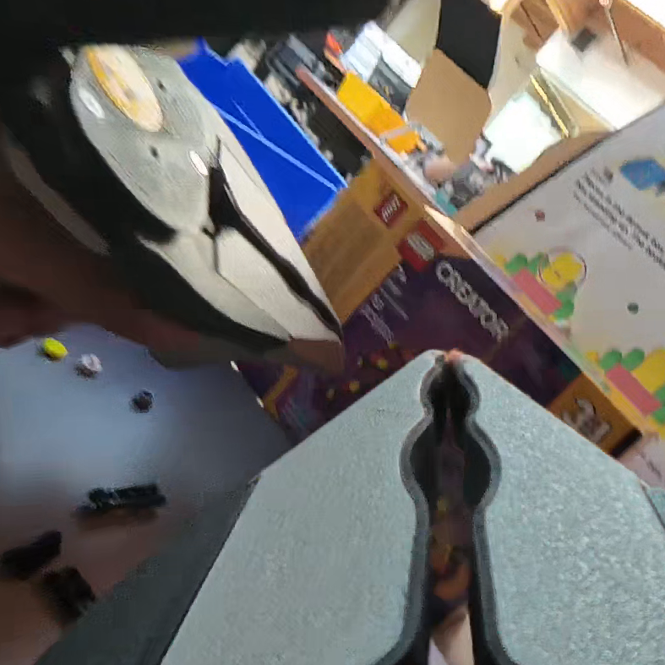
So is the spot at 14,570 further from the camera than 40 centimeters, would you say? nope
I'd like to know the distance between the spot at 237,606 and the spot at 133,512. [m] About 0.20 meters.
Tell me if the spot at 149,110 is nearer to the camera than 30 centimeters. yep
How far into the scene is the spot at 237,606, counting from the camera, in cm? Roughly 8 centimeters.
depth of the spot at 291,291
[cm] Somewhere near 26 centimeters.
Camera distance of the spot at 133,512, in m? About 0.26 meters from the camera.
